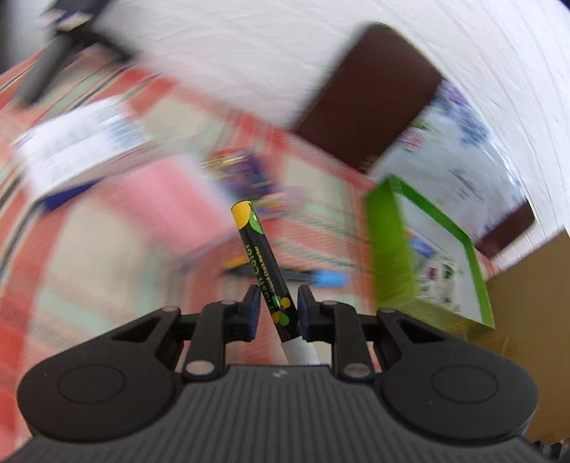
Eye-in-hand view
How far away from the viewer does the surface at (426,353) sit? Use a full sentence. The depth of the surface at (426,353) is 6.2 cm.
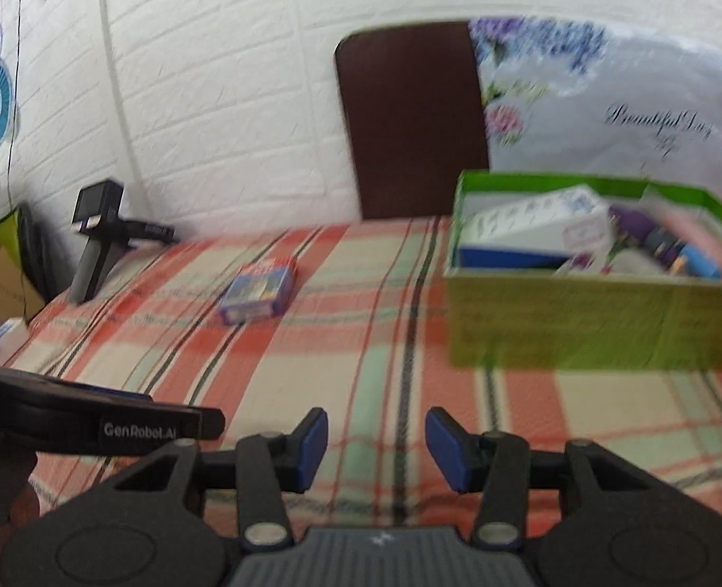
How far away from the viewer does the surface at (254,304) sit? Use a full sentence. The depth of the surface at (254,304) is 33.1 cm.
